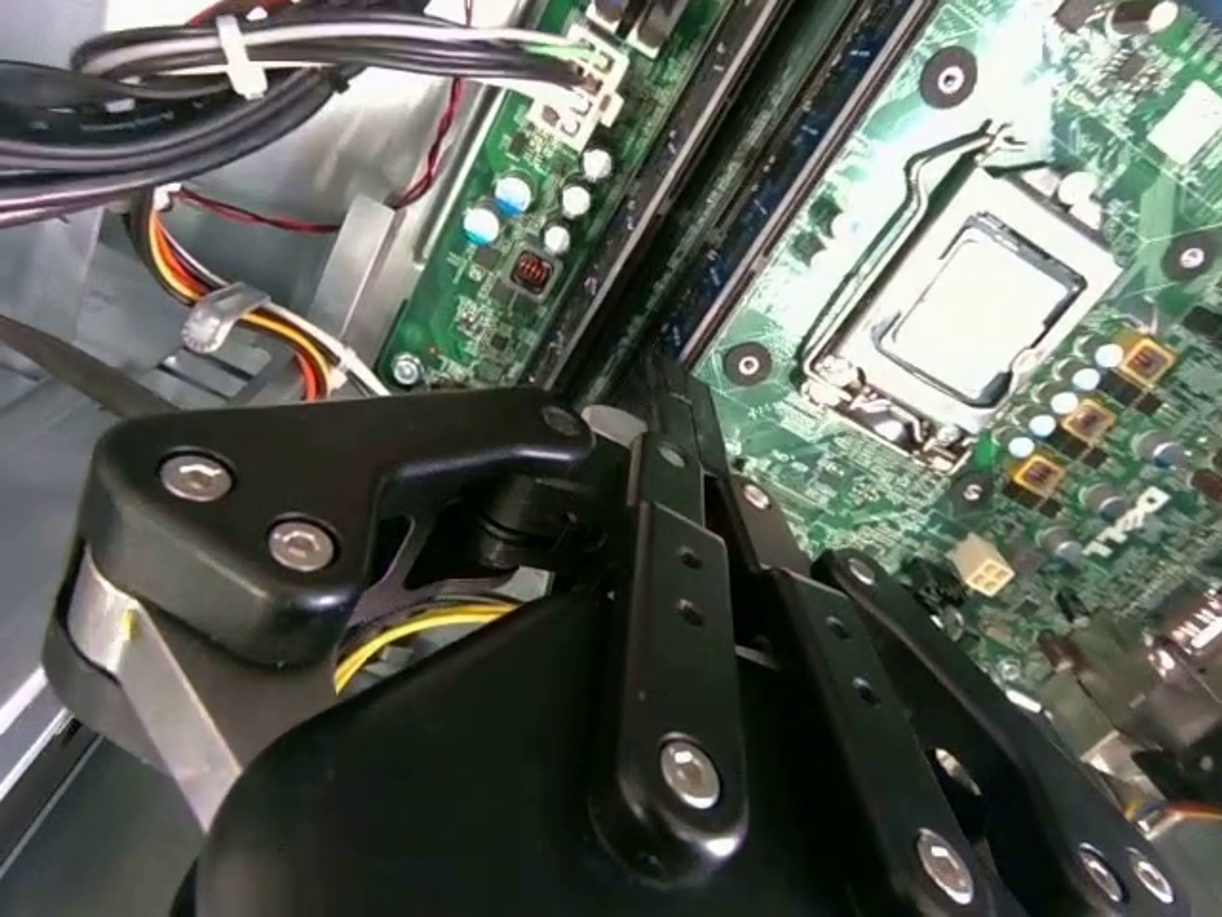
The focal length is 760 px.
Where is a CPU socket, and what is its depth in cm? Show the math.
Pixel: (974, 291)
Endpoints: (887, 440), (1033, 189)
Size in the image = √((1033 − 887)² + (440 − 189)²) = 290 px
Real size ≈ 6.7 cm
Depth = focal length × real size ÷ size in the image = 760 × 6.7 ÷ 290 = 17.6 cm
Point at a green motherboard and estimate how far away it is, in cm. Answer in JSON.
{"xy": [961, 363], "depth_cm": 18.5}
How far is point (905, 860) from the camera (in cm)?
6.5
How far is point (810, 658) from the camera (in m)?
0.089
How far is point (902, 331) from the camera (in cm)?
18.1
